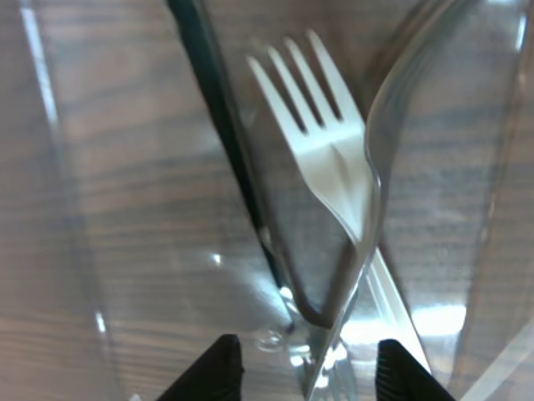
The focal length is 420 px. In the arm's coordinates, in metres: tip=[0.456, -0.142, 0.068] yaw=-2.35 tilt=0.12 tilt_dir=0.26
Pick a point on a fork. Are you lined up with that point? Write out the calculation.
Fork: pixel (325, 145)
Where the gripper would land: (328, 226)
Error right in the image ≈ -0.002 m
Error up in the image ≈ 0.032 m
Image right, in the arm's axes = (cos(yaw), sin(yaw)) = (cos(-2.35), sin(-2.35)) = (-0.703, -0.711)
Image up, in the arm's axes = (-sin(yaw), cos(yaw)) = (0.711, -0.703)
Move = error right × image right + error up × image up = -0.002 × (-0.703, -0.711) + 0.032 × (0.711, -0.703) = (0.024, -0.021) m
Goal = tip + move = (0.456, -0.142) + (0.024, -0.021) = (0.480, -0.163) m
Distance to move = √(0.024² + (-0.021)²) = 0.032 m
Lined up (within 0.02 m)? 0.032 ≥ 0.02, so no
